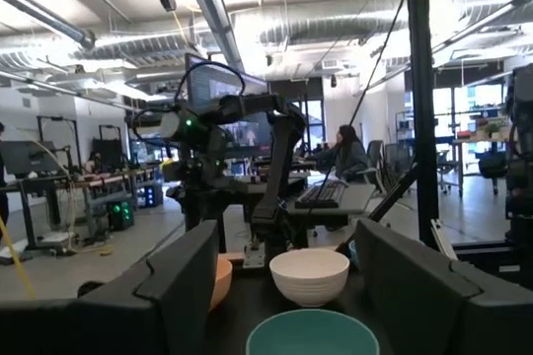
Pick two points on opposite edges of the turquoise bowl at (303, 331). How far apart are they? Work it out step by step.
Real size ≈ 14.4 cm
Edges: (252, 332), (371, 332)
Apparent size = 371 - 252 = 119 px
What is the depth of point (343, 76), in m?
5.38
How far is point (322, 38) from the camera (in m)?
4.24
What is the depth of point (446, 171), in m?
4.93
